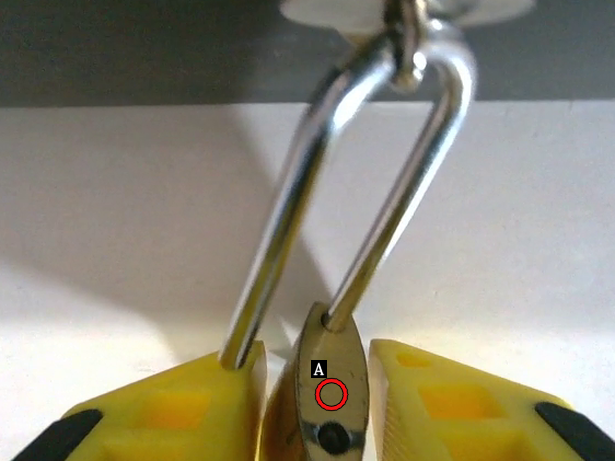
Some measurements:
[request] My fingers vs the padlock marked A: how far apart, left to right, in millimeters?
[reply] 2 mm right to line up with the padlock marked A.
